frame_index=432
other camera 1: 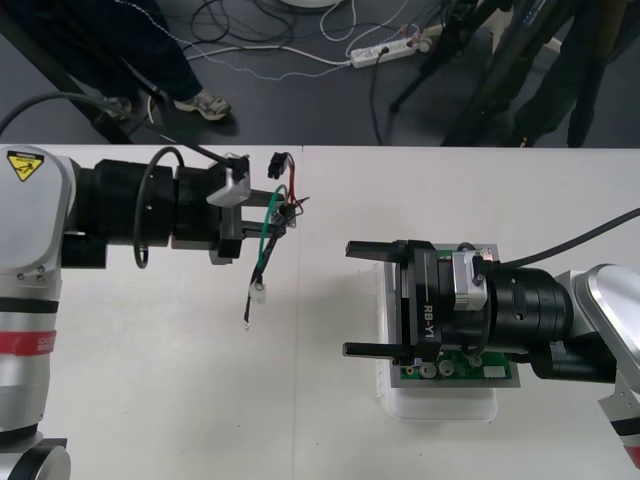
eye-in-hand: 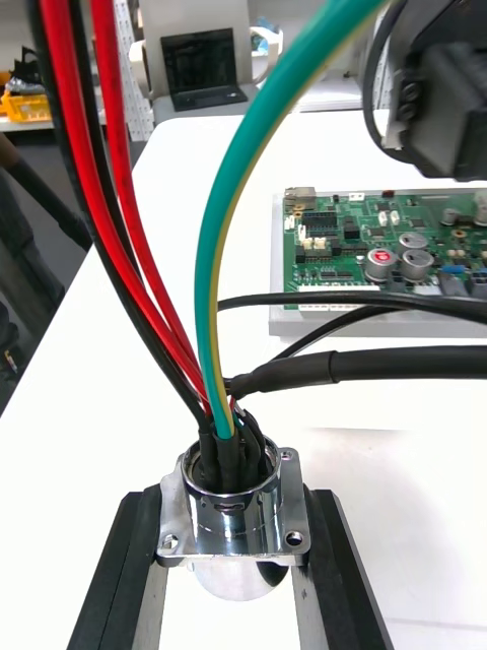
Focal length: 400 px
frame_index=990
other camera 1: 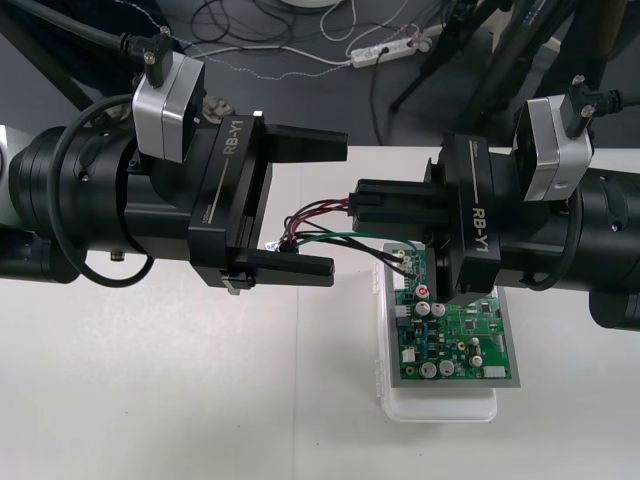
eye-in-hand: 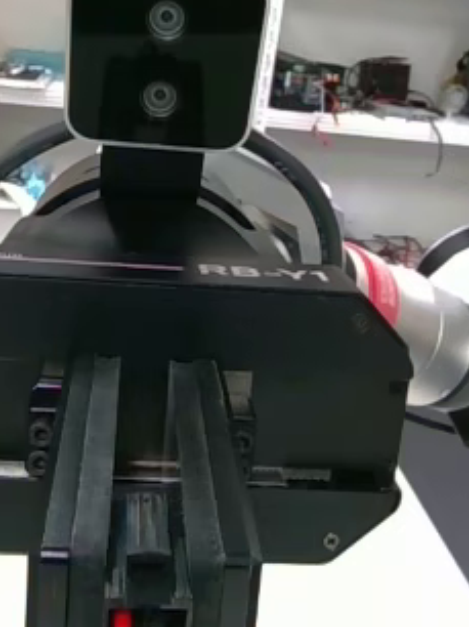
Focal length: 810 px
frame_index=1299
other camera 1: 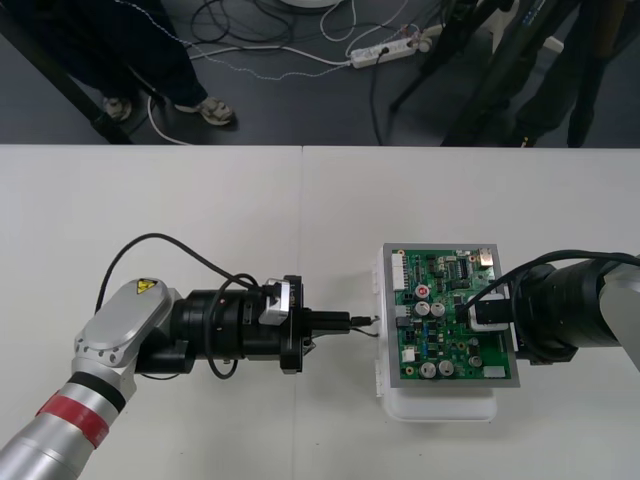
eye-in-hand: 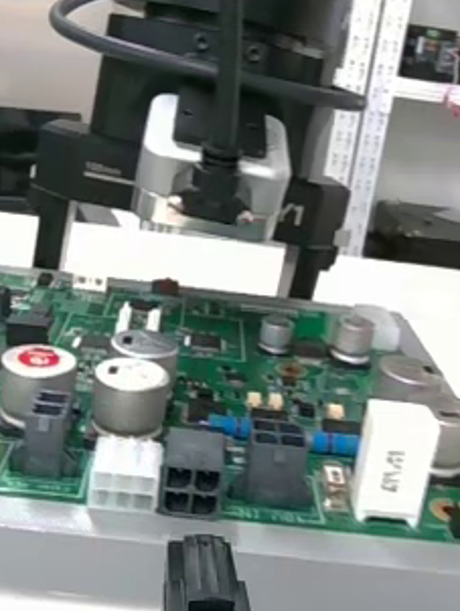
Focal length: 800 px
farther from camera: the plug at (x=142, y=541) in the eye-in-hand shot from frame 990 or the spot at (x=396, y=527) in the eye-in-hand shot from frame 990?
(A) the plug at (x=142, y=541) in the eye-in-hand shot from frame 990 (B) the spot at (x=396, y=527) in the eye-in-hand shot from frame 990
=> B
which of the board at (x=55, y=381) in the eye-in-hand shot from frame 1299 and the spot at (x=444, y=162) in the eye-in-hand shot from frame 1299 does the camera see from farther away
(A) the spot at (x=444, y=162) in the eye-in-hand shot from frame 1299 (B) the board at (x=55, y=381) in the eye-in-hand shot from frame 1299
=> A
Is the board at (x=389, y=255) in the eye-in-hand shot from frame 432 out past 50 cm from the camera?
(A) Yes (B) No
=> B
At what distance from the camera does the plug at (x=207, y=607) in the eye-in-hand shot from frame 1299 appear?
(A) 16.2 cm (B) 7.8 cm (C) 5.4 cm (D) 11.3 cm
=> D
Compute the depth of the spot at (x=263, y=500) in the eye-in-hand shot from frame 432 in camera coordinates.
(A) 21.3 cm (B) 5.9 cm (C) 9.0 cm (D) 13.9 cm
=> C
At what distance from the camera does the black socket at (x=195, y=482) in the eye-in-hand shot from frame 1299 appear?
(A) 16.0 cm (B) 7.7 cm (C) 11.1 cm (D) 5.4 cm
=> A
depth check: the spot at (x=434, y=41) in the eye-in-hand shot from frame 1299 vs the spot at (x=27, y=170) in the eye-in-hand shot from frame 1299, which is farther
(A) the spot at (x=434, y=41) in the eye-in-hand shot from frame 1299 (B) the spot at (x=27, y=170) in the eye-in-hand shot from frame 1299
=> A
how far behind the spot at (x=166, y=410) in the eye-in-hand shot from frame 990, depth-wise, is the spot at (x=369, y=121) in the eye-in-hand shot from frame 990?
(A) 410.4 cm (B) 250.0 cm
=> B
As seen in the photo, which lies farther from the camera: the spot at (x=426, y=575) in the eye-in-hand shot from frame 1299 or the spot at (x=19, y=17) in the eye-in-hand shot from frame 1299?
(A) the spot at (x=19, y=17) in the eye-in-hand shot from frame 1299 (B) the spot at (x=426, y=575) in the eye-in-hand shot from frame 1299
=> A
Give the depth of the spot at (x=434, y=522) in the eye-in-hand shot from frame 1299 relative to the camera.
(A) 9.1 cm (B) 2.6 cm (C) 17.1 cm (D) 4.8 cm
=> C
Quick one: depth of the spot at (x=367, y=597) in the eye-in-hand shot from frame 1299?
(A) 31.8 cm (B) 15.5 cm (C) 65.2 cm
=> B
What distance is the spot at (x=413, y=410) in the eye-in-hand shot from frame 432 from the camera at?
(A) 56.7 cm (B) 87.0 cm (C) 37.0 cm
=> C
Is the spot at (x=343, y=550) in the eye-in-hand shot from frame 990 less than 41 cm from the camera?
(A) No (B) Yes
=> B
